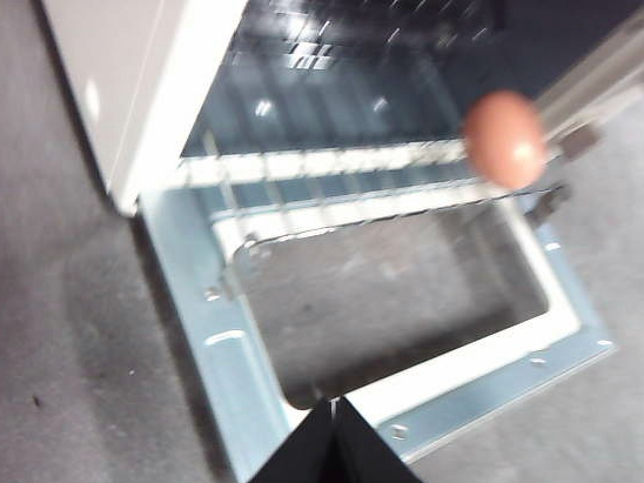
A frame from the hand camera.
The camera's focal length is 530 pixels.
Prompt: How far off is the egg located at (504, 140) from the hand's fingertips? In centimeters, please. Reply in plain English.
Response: Approximately 25.8cm.

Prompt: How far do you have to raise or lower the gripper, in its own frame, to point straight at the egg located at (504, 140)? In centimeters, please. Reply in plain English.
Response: Move the gripper 3.8cm up.

